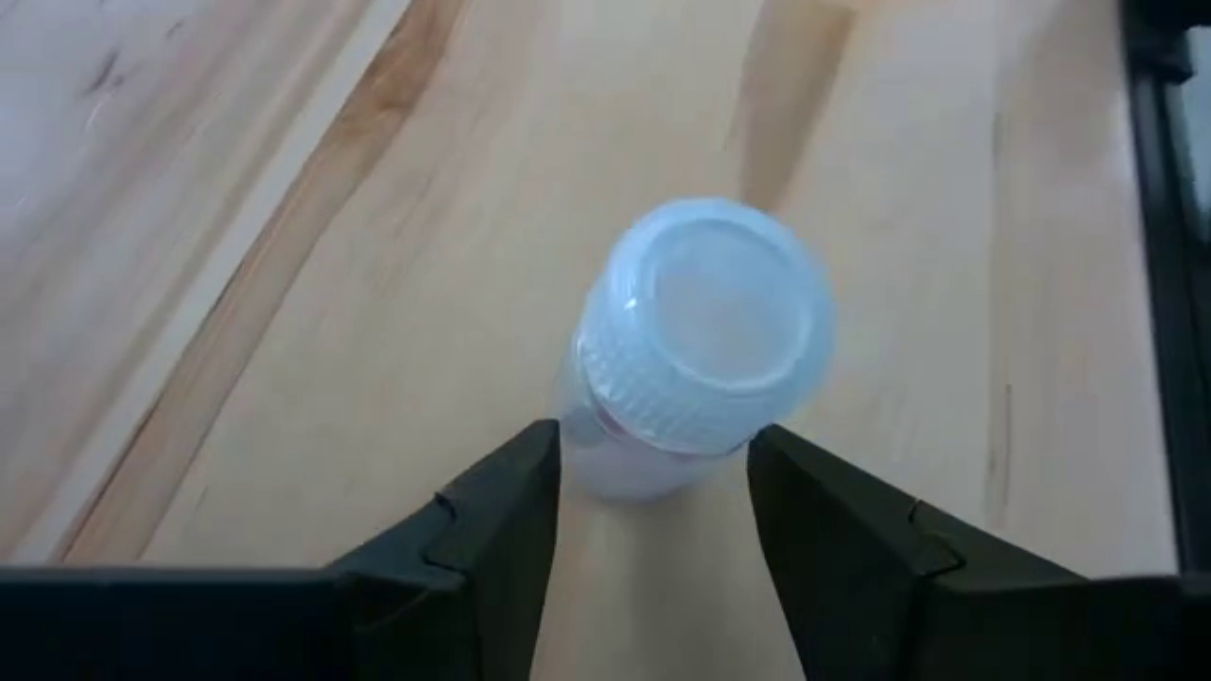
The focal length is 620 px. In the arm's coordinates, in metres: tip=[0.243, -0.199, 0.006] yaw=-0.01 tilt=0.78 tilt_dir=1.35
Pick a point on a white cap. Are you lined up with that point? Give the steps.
White cap: pixel (704, 339)
Going straight down, the gripper lands at: (666, 452)
Gap right in the image ≈ -0.005 m, after correcting for the viewing angle (in raw pixels, the point is right of the landing spot)
Gap up in the image ≈ 0.006 m
Image right, in the arm's axes = (cos(yaw), sin(yaw)) = (cos(-0.01), sin(-0.01)) = (1.000, -0.010)
Image up, in the arm's axes = (-sin(yaw), cos(yaw)) = (0.010, 1.000)
Move = gap right * image right + gap up * image up = -0.005 * (1.000, -0.010) + 0.006 * (0.010, 1.000) = (-0.005, 0.006) m
Target = tip + move = (0.243, -0.199) + (-0.005, 0.006) = (0.238, -0.193) m
Length of the move = sqrt((-0.005)^2 + 0.006^2) = 0.008 m
Lined up (within 0.02 m)? 0.008 < 0.02, so yes
